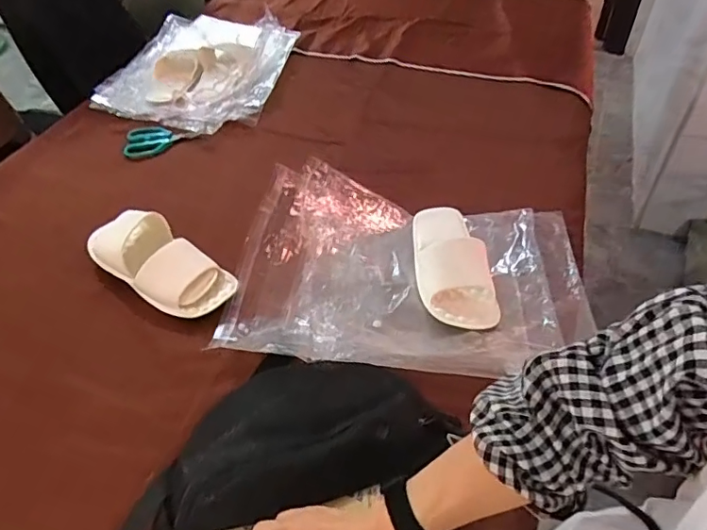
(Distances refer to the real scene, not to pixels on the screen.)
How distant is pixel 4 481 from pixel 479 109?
980 mm

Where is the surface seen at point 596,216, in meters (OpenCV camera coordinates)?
(0.866, -0.173, 1.897)

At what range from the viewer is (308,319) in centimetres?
66.9

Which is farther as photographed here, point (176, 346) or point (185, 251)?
point (185, 251)

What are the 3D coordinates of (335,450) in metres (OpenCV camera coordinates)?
(-0.018, 0.185, 0.529)

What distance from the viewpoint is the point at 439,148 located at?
1.059m

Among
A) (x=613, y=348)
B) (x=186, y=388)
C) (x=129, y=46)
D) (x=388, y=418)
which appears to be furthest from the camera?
(x=129, y=46)

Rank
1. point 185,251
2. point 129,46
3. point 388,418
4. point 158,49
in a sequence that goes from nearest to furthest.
point 388,418
point 185,251
point 158,49
point 129,46

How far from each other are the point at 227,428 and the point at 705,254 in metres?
1.715

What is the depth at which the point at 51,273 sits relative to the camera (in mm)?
792

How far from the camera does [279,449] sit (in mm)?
529

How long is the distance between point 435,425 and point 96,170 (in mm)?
714

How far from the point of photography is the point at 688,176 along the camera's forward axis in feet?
5.695

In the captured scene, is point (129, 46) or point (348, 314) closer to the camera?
point (348, 314)

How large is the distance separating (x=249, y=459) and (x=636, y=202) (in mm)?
1886

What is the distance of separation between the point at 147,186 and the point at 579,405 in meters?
0.770

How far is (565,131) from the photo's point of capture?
104.1 centimetres

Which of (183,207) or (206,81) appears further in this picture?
(206,81)

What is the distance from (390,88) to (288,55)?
0.266 metres

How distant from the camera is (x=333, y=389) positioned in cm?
57.2

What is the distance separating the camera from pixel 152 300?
2.368 feet

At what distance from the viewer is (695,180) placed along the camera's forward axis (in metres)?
1.735

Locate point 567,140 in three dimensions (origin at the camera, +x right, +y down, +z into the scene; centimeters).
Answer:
(41.9, -24.5, 104.0)
